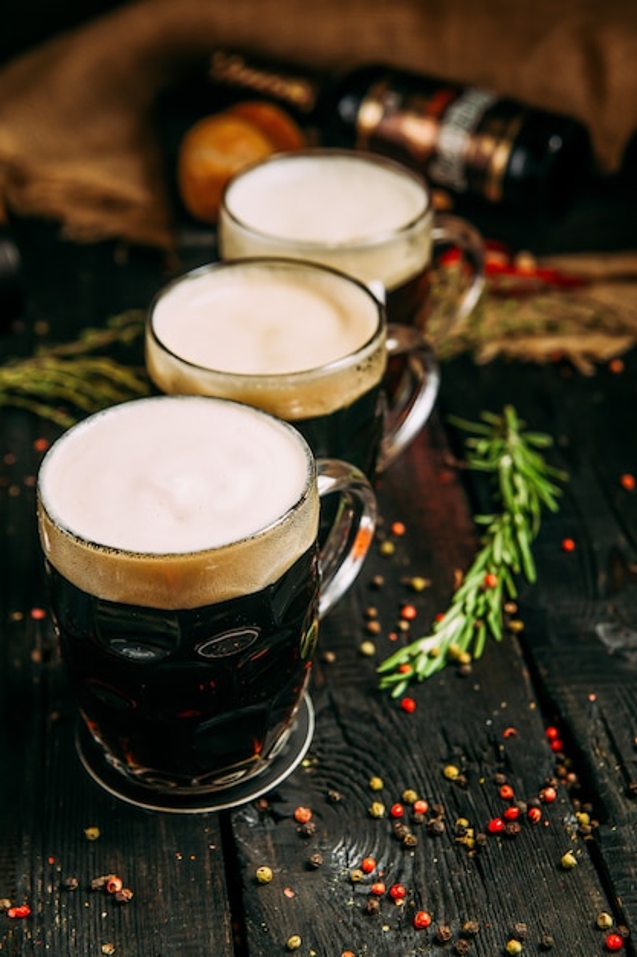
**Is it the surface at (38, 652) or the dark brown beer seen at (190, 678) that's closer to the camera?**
The dark brown beer seen at (190, 678).

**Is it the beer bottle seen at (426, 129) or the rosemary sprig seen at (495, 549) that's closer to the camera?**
The rosemary sprig.

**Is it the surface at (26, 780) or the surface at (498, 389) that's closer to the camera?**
The surface at (26, 780).

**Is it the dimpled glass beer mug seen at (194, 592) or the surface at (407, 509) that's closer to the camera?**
The dimpled glass beer mug seen at (194, 592).

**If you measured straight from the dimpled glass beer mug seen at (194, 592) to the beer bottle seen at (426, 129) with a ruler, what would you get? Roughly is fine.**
47 cm.

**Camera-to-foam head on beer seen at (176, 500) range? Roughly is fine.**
68 cm.

